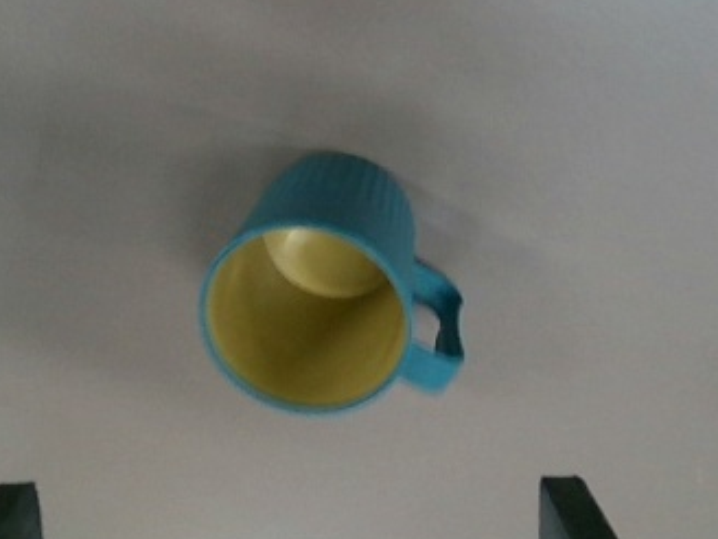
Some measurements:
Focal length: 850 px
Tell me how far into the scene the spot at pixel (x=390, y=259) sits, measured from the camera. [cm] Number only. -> 31.2
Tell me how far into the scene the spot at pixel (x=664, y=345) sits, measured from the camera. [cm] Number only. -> 40.6
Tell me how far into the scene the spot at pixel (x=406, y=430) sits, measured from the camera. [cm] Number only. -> 44.3
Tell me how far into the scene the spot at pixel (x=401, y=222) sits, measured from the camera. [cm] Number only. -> 35.9
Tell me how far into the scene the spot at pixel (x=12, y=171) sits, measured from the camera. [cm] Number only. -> 40.8
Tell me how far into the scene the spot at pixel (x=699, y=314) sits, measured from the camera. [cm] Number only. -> 39.7
